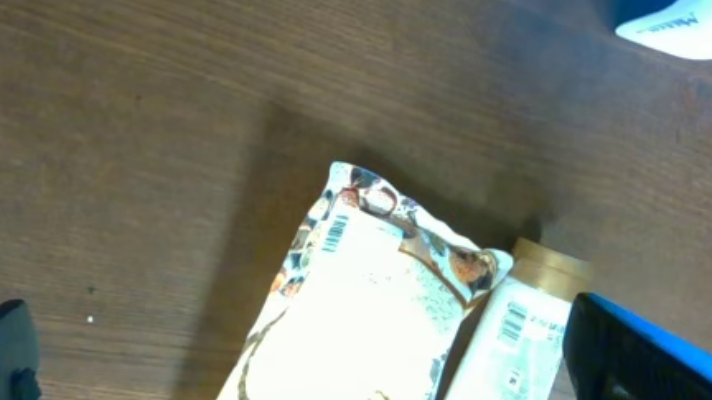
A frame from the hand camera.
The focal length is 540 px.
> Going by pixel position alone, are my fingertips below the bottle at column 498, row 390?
No
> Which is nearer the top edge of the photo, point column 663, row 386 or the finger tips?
The finger tips
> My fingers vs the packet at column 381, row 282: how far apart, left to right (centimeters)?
4.4 centimeters to the right
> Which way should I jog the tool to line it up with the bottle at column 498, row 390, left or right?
Right
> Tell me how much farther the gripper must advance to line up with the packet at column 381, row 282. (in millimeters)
169 millimeters
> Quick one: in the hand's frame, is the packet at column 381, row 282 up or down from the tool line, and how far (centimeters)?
13.8 centimeters down
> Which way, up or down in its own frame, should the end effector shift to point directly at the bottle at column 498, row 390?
Down
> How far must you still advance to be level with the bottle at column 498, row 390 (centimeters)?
15.4 centimeters
